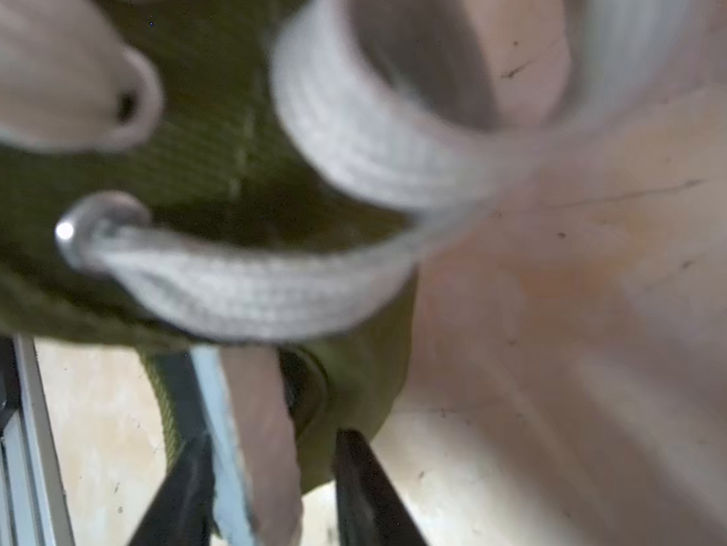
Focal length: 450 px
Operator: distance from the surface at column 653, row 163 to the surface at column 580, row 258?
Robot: 3.1 cm
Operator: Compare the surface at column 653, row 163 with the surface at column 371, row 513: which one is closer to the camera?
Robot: The surface at column 371, row 513
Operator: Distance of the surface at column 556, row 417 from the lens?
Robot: 14.6 cm
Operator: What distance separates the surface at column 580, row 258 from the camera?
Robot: 15.0 cm
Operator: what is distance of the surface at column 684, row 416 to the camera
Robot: 13.5 cm
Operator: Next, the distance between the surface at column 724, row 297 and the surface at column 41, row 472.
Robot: 33.2 cm
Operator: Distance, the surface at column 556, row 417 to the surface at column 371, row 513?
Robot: 8.6 cm
